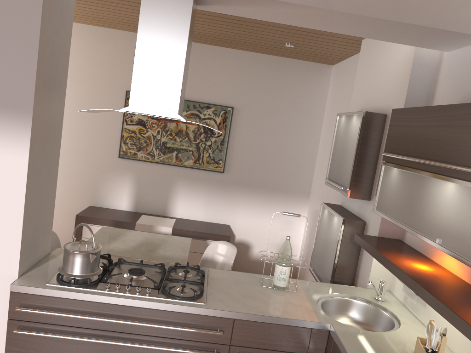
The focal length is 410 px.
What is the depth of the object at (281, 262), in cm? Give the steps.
Opposite edges: (288, 235), (279, 289)
Actual size ≈ 32.2 cm
Size in pixels = √((288 − 279)² + (289 − 235)²) = 55 px
Distance = focal length × actual size ÷ size in pixels = 410 × 32.2 ÷ 55 = 240.0 cm
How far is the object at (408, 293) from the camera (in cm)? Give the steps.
Opposite edges: (402, 287), (416, 300)
Actual size ≈ 10.9 cm
Size in pixels = √((416 − 402)² + (300 − 287)²) = 19 px
Distance = focal length × actual size ÷ size in pixels = 410 × 10.9 ÷ 19 = 235.2 cm
